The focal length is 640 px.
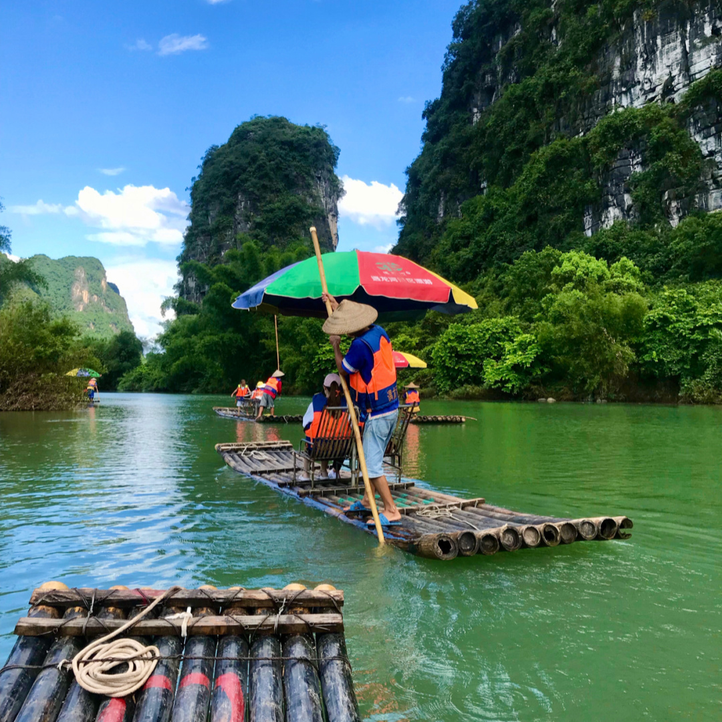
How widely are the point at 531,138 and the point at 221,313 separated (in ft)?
97.3

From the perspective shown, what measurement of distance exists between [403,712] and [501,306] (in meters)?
38.9

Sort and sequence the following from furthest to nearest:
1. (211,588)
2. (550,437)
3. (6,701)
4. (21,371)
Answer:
(21,371), (550,437), (211,588), (6,701)

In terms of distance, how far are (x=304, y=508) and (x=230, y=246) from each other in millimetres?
75848

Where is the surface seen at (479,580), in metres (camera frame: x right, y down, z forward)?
(0.84, 1.55, 4.50)

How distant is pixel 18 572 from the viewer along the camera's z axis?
187 inches

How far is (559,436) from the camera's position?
1439cm

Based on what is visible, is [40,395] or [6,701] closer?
[6,701]

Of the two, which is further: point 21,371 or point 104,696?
point 21,371

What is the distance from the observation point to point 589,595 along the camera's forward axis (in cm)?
418

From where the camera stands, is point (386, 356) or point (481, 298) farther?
point (481, 298)

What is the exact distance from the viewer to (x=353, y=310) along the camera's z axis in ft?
17.9

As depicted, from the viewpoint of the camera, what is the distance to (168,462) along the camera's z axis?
10797 millimetres

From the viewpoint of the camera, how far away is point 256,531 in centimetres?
595

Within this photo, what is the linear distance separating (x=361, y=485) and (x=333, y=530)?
4.17 ft

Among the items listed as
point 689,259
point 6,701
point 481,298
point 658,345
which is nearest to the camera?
point 6,701

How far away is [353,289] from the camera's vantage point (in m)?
6.18

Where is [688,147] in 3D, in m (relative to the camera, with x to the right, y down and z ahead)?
(19.59, -12.78, 38.16)

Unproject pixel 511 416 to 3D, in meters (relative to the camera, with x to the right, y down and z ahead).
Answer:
(5.06, 1.87, 21.41)

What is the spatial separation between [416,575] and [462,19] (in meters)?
76.5

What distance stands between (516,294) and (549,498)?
3338 cm

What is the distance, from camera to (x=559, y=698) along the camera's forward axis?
9.61 ft

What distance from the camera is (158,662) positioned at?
245 cm
